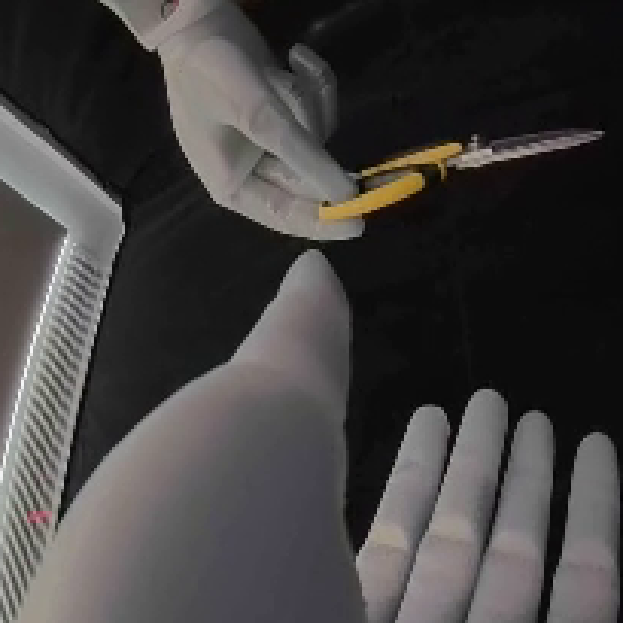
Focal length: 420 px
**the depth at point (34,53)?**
113.6 centimetres

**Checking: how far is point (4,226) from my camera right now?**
122.7 centimetres

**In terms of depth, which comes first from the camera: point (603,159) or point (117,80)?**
point (603,159)

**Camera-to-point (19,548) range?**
99.8 centimetres

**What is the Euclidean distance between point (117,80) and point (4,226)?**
55.6 centimetres

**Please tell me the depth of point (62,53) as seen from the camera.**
115.4 centimetres

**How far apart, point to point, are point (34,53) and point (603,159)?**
154.3 centimetres

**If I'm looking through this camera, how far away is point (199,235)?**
122.3 centimetres

